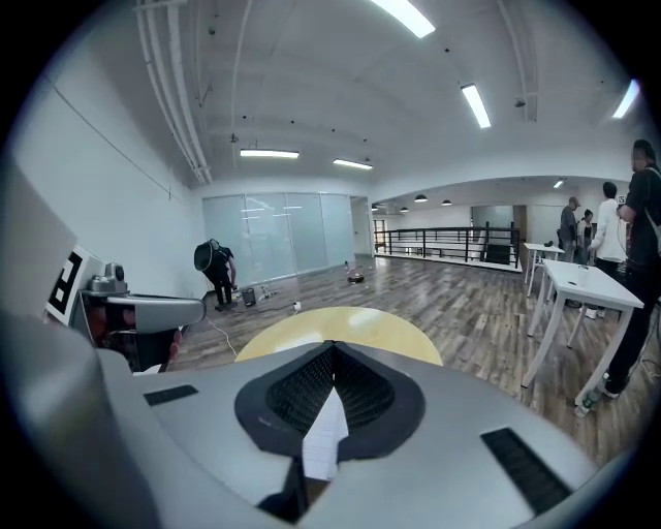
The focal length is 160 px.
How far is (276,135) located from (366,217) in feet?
13.114

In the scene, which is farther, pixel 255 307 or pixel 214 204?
pixel 214 204

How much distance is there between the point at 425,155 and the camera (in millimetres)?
3463

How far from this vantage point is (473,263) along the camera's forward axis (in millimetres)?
3234

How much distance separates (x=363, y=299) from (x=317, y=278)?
5.649ft

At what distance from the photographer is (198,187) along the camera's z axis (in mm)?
2806

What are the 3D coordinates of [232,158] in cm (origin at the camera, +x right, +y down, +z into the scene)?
(-250.7, -270.3, 303.2)

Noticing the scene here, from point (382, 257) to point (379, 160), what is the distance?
343.9 cm

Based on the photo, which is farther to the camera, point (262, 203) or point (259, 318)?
point (262, 203)

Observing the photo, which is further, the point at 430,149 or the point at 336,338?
the point at 430,149

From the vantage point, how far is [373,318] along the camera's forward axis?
0.587 m

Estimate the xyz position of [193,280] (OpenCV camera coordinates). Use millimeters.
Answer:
(-2817, 270, 2523)

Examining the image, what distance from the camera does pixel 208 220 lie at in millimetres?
3083

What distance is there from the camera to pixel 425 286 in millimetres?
2546

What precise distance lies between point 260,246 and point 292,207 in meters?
1.409

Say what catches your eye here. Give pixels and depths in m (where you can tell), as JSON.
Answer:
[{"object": "book", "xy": [324, 439]}, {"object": "table", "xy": [340, 324], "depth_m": 0.566}]

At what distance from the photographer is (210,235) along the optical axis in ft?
10.350

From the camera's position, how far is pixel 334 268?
4.882 meters
